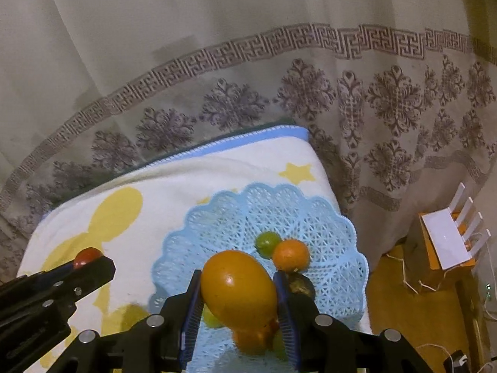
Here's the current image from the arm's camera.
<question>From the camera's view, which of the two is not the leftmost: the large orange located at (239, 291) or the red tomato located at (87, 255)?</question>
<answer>The large orange.</answer>
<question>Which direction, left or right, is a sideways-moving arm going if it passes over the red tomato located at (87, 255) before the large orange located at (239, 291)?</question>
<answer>Right.</answer>
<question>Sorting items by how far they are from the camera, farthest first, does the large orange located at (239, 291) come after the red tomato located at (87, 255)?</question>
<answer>Yes.</answer>
